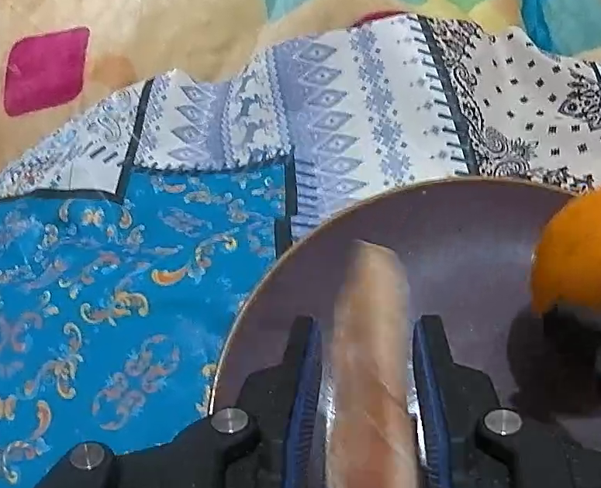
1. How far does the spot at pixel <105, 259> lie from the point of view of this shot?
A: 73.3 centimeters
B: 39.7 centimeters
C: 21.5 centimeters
C
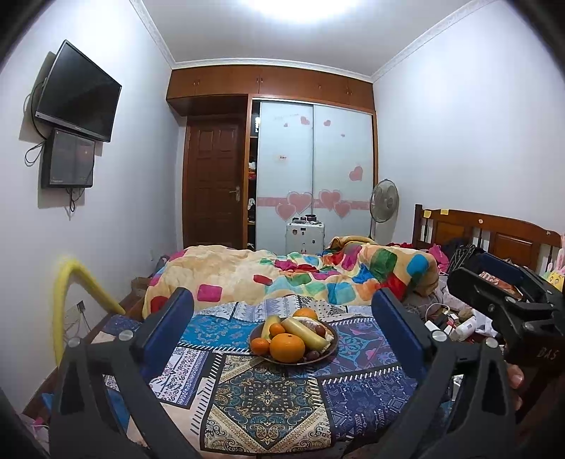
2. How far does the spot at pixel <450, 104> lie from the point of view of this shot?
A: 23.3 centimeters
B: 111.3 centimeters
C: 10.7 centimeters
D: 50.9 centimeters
B
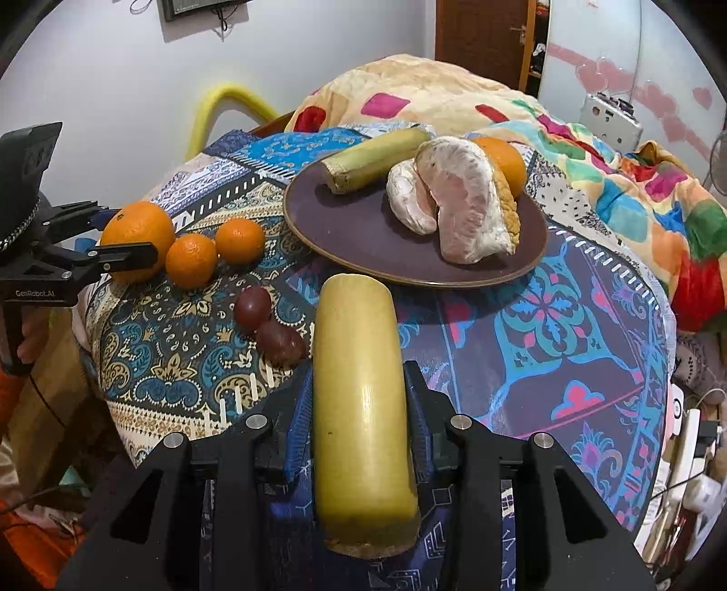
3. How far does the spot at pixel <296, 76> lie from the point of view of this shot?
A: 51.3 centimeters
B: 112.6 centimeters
B
